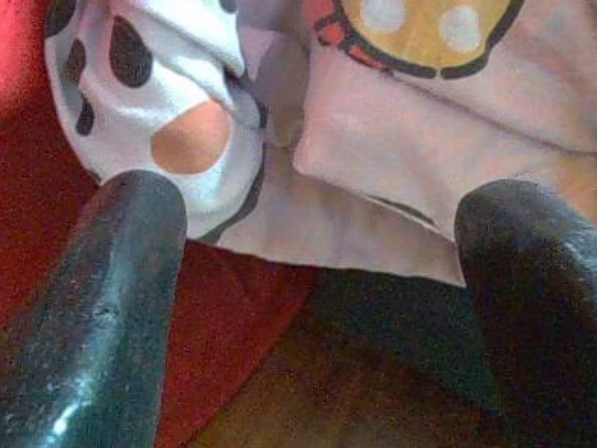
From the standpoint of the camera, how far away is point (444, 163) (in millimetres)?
204

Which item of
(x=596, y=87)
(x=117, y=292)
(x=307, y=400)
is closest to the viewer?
(x=117, y=292)

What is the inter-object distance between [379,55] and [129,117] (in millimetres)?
81

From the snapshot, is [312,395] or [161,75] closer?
[161,75]

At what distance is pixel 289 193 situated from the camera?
0.241 m

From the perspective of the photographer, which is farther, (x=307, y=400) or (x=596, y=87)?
(x=307, y=400)

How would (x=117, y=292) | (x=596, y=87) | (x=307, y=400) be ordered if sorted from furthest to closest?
(x=307, y=400)
(x=596, y=87)
(x=117, y=292)

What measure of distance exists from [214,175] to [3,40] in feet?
0.257

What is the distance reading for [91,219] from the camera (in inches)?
3.26

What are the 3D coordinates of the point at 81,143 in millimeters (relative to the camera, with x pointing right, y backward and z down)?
(-71, -193, -26)

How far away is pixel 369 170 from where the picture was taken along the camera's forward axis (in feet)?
0.690

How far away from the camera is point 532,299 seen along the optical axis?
0.263 feet

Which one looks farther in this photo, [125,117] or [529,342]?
[125,117]

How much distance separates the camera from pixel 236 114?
207 mm

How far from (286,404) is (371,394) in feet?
0.255

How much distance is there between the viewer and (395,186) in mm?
213

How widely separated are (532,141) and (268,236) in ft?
0.355

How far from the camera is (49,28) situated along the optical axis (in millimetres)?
192

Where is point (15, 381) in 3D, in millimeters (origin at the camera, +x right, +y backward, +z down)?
(-27, -58, 15)

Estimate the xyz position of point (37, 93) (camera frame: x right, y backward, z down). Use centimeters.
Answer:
(-8.8, -19.9, -4.4)

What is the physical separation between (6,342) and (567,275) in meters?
0.063

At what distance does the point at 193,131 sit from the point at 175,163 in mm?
12

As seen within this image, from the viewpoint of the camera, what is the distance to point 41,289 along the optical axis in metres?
0.068
